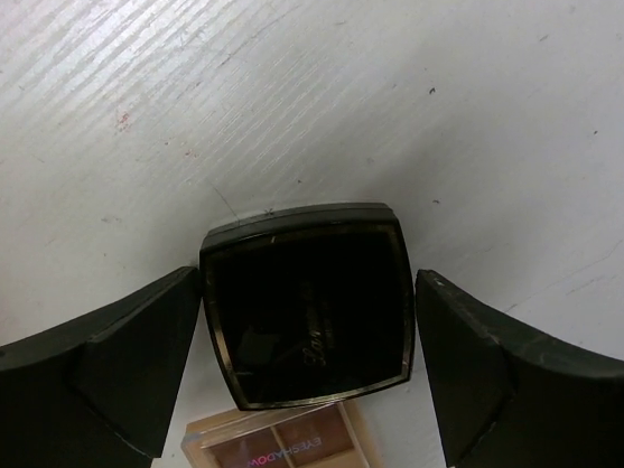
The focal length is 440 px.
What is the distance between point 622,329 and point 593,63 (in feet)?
0.35

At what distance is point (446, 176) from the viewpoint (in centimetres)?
14.8

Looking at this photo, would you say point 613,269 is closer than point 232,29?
No

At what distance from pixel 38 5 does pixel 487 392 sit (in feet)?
0.49

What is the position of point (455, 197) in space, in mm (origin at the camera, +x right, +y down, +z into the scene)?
(50, -13, 151)

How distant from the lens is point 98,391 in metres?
0.09

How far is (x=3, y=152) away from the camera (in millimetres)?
135

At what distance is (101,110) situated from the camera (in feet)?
0.43

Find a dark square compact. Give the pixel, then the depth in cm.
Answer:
[306, 306], 14.0 cm

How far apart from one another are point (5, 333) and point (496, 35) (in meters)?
0.19

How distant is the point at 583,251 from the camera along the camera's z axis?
0.531ft

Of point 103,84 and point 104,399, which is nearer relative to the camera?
point 104,399

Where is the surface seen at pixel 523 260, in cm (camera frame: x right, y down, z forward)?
(7.9, 1.0, 16.1)

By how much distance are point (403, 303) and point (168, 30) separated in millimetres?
110

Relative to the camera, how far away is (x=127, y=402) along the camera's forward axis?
0.10 m

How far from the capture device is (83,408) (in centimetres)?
8.0

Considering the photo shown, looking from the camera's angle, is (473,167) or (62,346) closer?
(62,346)

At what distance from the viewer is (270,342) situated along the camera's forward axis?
0.14 m

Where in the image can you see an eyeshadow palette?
(286,455)
